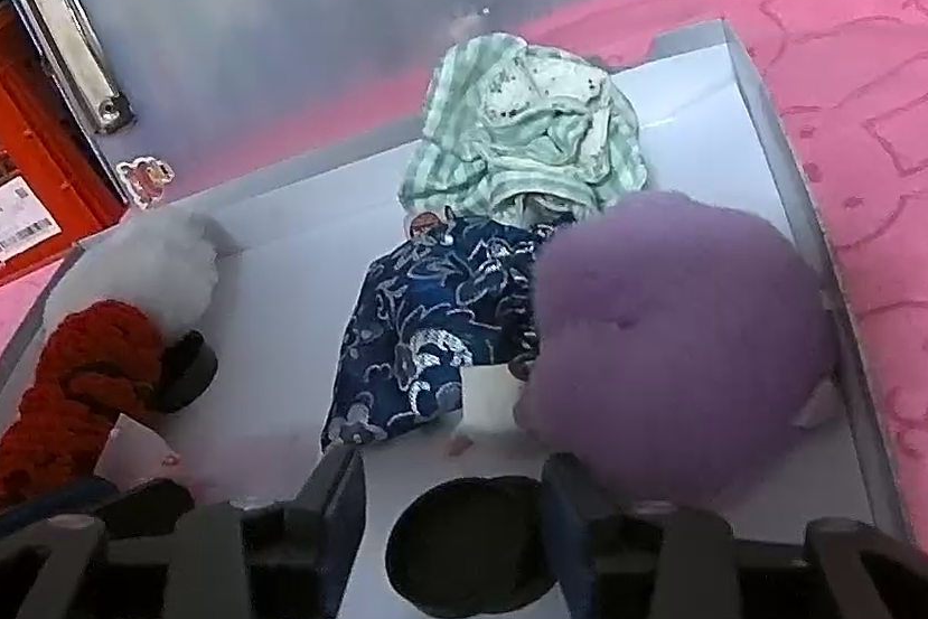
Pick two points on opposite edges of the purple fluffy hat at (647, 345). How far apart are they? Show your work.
Real size ≈ 6.6 cm
Endpoints: (537, 332), (832, 368)
Size in the image = sqrt((832 - 537)^2 + (368 - 332)^2) = 297 px
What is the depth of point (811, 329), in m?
0.166
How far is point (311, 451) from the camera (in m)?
0.239
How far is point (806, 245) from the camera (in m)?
0.193
